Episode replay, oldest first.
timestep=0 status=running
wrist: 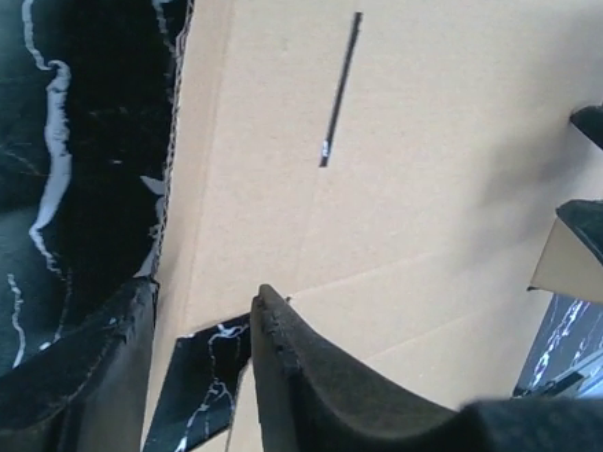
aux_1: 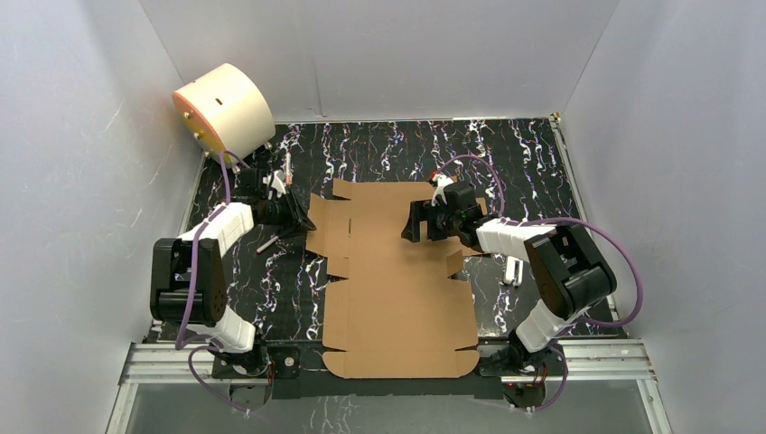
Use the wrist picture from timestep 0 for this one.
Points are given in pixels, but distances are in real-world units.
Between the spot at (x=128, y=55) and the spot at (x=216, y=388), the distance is 151 millimetres.
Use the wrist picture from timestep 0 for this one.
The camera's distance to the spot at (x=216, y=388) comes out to 254 millimetres.
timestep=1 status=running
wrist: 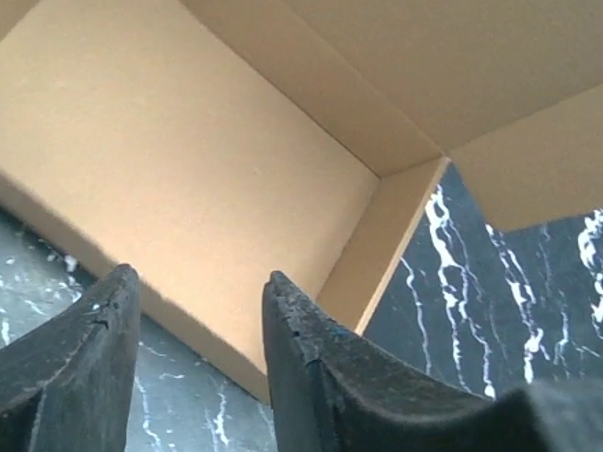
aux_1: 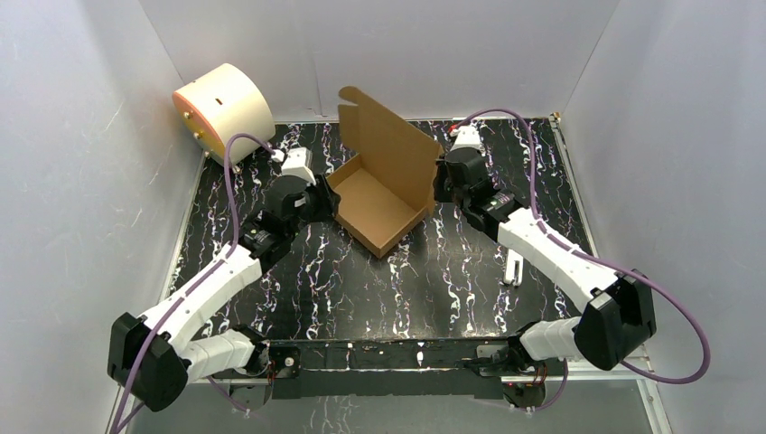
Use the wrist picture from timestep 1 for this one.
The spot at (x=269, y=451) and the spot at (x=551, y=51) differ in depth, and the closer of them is the spot at (x=551, y=51).
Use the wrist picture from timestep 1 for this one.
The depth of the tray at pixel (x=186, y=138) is 361 millimetres.
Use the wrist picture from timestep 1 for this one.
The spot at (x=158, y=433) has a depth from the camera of 321 millimetres.
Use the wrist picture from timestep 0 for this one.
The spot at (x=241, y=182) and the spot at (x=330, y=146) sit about 43 millimetres from each other.
